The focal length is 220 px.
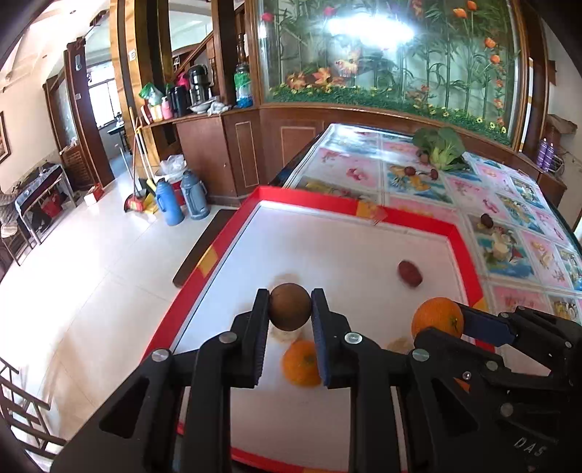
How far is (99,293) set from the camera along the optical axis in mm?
1061

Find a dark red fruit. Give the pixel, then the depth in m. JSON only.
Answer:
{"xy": [410, 273], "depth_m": 0.189}

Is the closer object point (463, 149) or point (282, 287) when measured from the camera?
point (282, 287)

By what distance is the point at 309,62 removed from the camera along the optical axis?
1029 millimetres

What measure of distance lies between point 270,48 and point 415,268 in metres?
1.501

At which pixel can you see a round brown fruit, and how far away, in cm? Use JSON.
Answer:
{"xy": [290, 306], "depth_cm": 10.5}

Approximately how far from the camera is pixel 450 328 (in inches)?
3.65

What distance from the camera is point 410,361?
0.199 ft

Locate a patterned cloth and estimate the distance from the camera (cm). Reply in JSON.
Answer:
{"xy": [418, 170], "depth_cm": 40.1}

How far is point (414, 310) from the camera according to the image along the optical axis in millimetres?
173

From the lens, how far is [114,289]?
3.617 feet

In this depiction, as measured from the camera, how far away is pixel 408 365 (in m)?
0.061

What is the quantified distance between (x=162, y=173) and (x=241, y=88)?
943mm

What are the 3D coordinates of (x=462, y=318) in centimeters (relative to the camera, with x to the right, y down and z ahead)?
(10.2, 4.6, 9.6)

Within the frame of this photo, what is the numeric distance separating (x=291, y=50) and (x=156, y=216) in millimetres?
1642

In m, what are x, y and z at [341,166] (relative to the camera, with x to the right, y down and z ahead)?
(0.100, -0.140, 0.400)

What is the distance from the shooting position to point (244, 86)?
3.736 ft

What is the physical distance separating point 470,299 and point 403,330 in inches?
3.43

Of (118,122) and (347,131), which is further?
(118,122)

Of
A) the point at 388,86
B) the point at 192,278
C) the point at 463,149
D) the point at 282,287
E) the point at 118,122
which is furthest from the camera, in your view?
the point at 118,122
